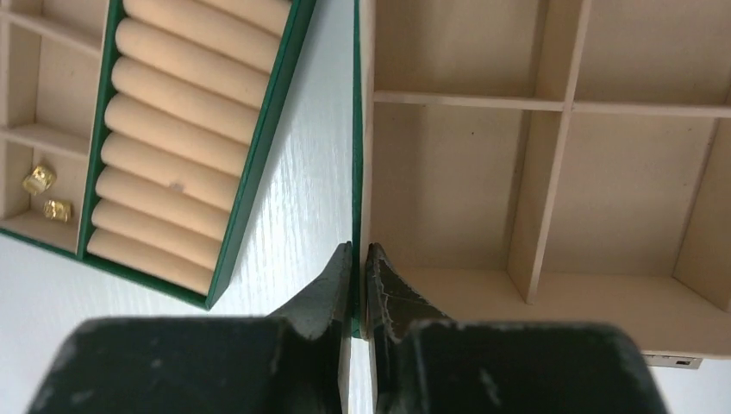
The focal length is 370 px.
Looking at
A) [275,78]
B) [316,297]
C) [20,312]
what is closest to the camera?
[316,297]

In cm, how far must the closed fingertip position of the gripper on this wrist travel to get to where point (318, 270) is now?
5.6

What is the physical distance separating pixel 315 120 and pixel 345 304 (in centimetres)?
10.9

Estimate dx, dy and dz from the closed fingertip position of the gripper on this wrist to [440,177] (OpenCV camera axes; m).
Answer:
(0.036, -0.031, 0.016)

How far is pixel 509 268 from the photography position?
0.565ft

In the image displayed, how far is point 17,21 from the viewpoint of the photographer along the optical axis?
0.149 m

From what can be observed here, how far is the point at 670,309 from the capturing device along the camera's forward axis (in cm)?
15.2

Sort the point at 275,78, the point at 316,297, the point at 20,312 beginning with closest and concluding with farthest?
the point at 316,297, the point at 275,78, the point at 20,312

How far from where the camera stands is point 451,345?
1.27 inches

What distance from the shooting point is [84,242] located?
0.175 meters

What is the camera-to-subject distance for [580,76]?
149 millimetres

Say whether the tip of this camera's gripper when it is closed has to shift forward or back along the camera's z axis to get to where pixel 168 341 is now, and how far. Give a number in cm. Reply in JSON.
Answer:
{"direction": "back", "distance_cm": 11.7}

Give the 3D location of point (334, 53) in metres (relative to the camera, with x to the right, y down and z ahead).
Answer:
(-0.013, -0.068, 0.163)

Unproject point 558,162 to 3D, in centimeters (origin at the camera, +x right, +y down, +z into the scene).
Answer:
(7.4, -1.7, 14.0)

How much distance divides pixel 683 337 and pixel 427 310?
123 millimetres

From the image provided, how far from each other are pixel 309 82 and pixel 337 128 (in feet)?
0.079

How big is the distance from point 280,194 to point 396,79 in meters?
0.079

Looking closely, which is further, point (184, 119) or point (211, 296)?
point (211, 296)

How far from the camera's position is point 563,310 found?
0.152 m

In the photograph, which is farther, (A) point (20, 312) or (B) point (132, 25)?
(A) point (20, 312)

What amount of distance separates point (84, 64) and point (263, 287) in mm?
135

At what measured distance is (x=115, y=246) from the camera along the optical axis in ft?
0.586

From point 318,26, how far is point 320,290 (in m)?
0.118

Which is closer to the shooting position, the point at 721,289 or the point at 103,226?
the point at 721,289

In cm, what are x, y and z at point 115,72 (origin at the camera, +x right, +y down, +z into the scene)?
(-10.2, -5.6, 15.2)

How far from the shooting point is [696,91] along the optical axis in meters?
0.149

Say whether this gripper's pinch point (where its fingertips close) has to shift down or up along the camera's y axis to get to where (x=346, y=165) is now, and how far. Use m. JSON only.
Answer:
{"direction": "up", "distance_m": 0.037}
